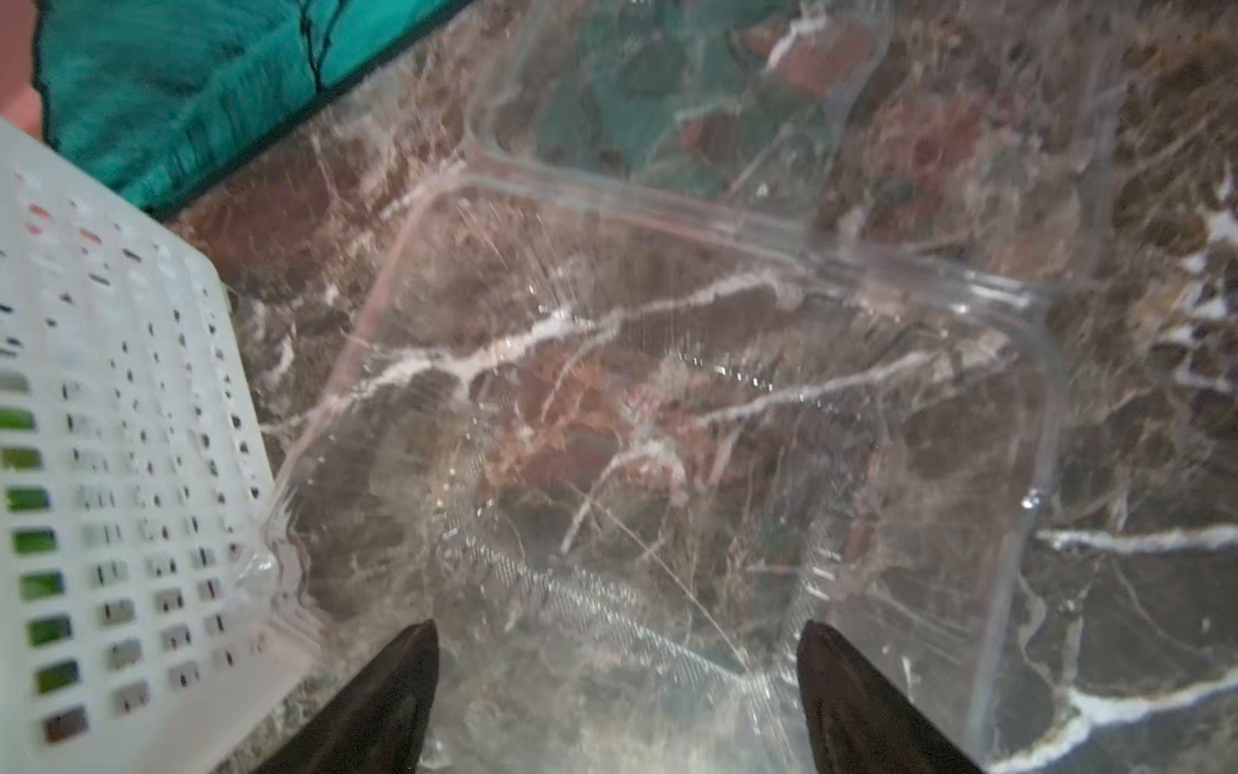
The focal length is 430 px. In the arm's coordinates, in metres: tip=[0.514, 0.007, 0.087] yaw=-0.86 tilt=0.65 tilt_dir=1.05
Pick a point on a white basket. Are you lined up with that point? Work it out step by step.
White basket: pixel (135, 471)
Where the gripper would land if lowered straight down: (659, 574)
Gap right in the picture ≈ -0.155 m
Gap up in the picture ≈ 0.035 m
Picture right, in the arm's axes = (cos(yaw), sin(yaw)) = (cos(-0.86), sin(-0.86)) = (0.652, -0.758)
Picture up, in the arm's axes = (-sin(yaw), cos(yaw)) = (0.758, 0.652)
Move = gap right × picture right + gap up × picture up = -0.155 × (0.652, -0.758) + 0.035 × (0.758, 0.652) = (-0.075, 0.140) m
Goal = tip + move = (0.514, 0.007) + (-0.075, 0.140) = (0.439, 0.147) m
Distance to move = √((-0.075)² + 0.140²) = 0.159 m
Lined up (within 0.02 m)? 0.159 ≥ 0.02, so no
